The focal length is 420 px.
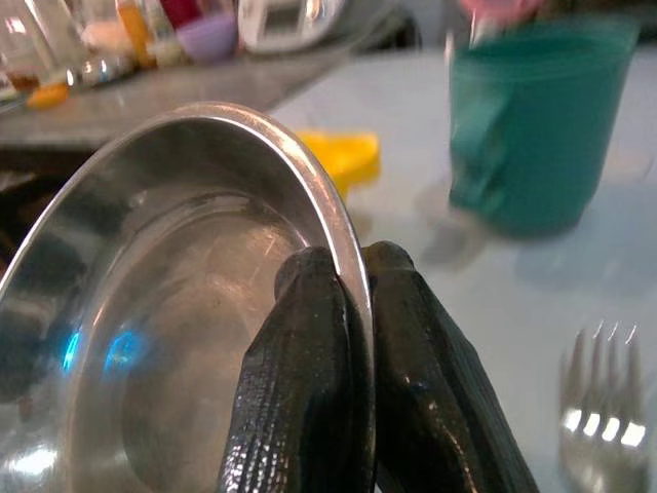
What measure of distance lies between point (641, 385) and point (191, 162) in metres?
0.167

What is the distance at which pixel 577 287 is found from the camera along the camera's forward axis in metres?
0.184

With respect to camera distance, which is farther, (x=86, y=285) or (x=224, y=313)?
(x=86, y=285)

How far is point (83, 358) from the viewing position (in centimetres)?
16.5

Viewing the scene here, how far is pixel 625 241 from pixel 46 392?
10.36 inches

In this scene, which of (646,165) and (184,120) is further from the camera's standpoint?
(646,165)

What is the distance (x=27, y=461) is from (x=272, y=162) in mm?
136

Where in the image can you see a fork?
[607,406]

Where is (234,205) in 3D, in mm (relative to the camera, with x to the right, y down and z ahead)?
(-33, -13, 148)

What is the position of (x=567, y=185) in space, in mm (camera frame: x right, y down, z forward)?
(106, -25, 183)

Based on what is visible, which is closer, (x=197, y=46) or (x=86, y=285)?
(x=86, y=285)

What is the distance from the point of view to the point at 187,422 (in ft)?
0.441

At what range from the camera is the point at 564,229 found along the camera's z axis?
214mm

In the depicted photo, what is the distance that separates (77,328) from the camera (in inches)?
6.55

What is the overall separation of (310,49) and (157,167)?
0.726m

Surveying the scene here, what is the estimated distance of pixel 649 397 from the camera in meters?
0.131

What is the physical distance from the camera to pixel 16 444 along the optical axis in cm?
14.6

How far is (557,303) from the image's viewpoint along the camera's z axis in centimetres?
17.9
